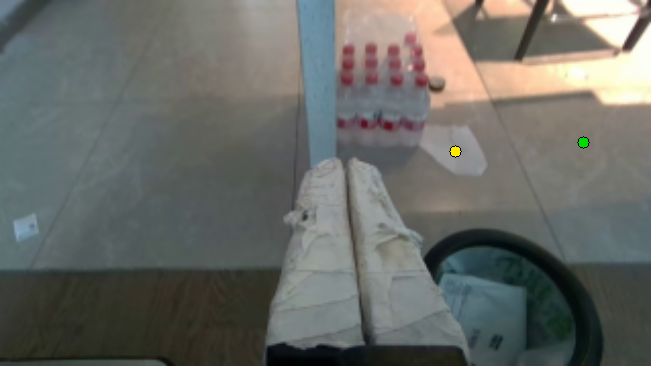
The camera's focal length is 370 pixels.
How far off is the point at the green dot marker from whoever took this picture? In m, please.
1.096 meters.
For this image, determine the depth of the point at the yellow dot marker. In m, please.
1.065 meters.
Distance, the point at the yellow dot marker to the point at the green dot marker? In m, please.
0.382 meters.
